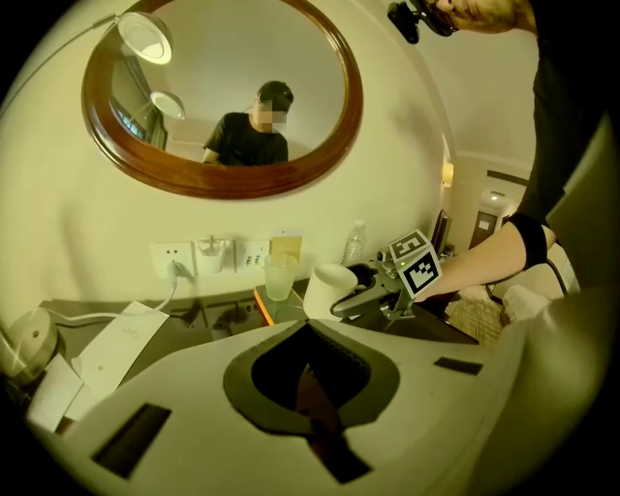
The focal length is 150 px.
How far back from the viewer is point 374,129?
0.487m

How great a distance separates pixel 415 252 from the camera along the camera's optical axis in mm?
183

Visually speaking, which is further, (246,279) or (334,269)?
(246,279)

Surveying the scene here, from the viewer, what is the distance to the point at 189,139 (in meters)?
0.213

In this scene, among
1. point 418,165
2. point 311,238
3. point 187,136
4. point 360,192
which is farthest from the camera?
point 418,165

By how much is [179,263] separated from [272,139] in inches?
14.22

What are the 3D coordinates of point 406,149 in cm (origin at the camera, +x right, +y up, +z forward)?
(59.8, 57.1, 68.0)

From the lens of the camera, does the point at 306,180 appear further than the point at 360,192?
No

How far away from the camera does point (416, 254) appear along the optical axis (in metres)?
0.180

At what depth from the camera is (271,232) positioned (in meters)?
0.392

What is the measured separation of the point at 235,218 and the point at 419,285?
0.387m

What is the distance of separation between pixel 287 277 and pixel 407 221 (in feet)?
3.359

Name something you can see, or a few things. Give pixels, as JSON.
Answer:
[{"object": "big oval mirror", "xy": [218, 98]}]

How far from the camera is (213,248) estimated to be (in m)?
0.267

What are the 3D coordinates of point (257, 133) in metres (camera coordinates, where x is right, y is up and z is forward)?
(-0.112, 0.259, 0.280)

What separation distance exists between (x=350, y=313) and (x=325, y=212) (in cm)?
33.7

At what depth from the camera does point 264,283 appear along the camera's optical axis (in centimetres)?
42.2

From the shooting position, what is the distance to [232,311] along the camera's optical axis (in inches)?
11.97
